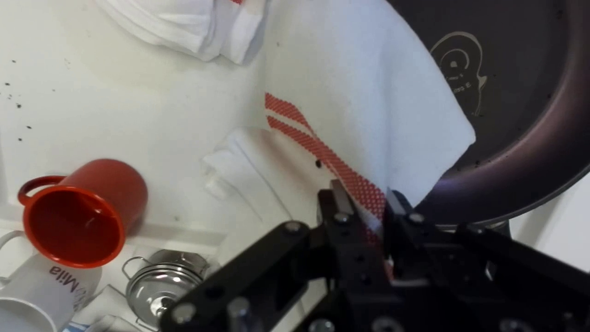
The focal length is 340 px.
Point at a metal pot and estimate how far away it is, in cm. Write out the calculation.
Location: (168, 275)
Edge pixels: (130, 307), (182, 251)
Size in the image = √((182 - 130)² + (307 - 251)²) = 76 px
Actual size ≈ 8.9 cm
Depth = focal length × actual size / size in the image = 340 × 8.9 / 76 = 39.8 cm
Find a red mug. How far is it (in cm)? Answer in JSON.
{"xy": [83, 211], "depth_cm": 37.2}
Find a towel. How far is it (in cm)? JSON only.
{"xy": [208, 28], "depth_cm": 28.0}
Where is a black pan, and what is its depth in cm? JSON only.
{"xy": [509, 45], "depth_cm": 33.2}
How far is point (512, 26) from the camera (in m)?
0.325
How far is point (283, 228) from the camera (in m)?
0.121
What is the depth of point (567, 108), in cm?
34.3
